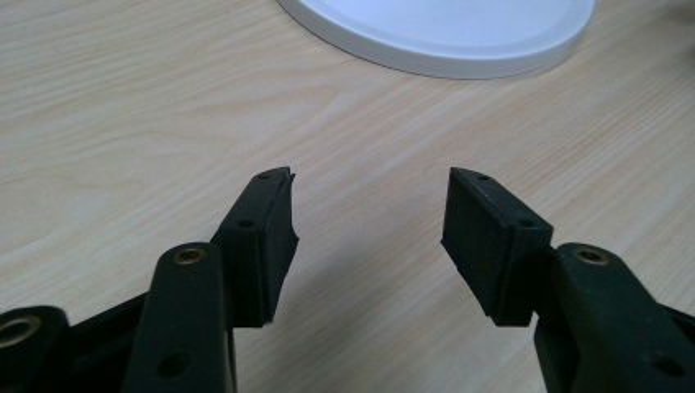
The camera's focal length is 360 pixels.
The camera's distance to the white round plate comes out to 18.1 centimetres.
